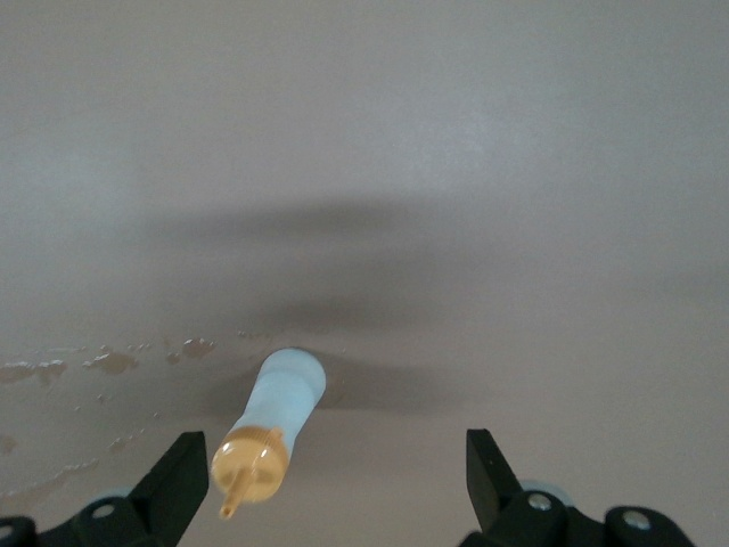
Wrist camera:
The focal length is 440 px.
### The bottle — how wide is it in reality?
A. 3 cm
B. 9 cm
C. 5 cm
C

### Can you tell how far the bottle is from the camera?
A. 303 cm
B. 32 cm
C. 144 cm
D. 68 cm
B

